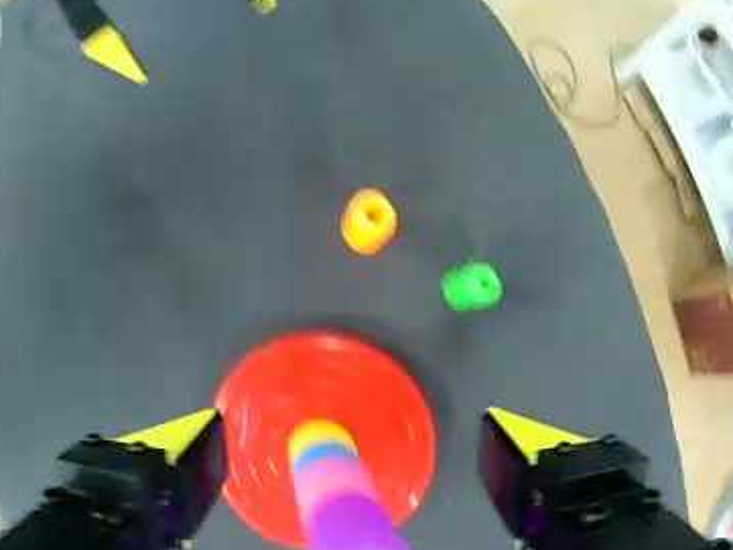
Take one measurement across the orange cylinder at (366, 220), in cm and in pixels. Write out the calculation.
True size ≈ 3.7 cm
Edge pixels: (349, 203), (386, 240)
Apparent size = √((386 − 349)² + (240 − 203)²) = 52 px
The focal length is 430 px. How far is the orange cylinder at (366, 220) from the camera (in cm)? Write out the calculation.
Distance from the camera = focal length × true size / apparent size = 430 × 3.7 / 52 = 30.6 cm
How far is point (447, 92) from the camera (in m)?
0.36
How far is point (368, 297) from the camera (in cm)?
33.2
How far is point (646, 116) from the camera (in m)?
1.30
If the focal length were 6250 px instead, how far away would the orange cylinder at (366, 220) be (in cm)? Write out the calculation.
Distance from the camera = focal length × true size / apparent size = 6250 × 3.7 / 52 = 444.7 cm
